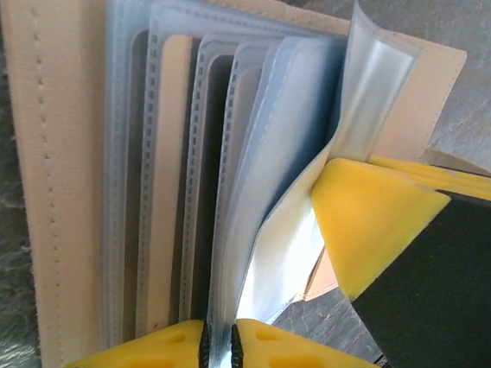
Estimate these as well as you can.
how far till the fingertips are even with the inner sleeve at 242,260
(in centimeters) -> 1.4 centimeters.
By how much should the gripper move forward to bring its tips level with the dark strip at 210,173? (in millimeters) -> 12 millimeters.
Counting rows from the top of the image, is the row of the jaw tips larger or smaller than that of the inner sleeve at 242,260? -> Larger.
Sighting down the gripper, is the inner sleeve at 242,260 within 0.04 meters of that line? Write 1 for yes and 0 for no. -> 1
